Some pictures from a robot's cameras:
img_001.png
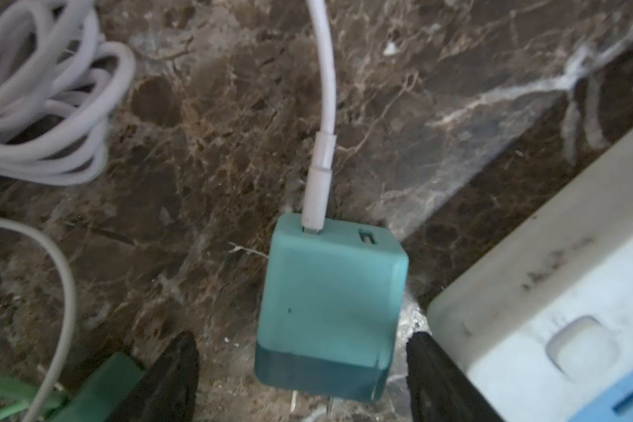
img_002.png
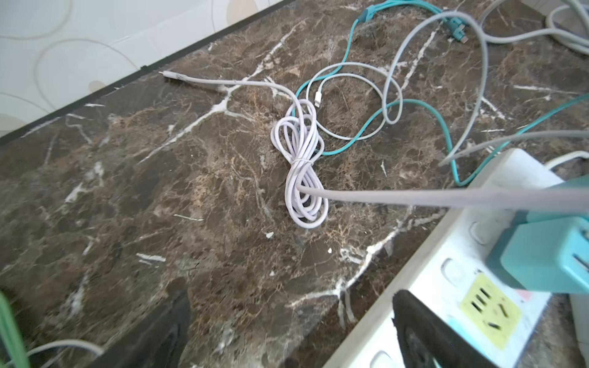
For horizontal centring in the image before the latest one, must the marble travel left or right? left
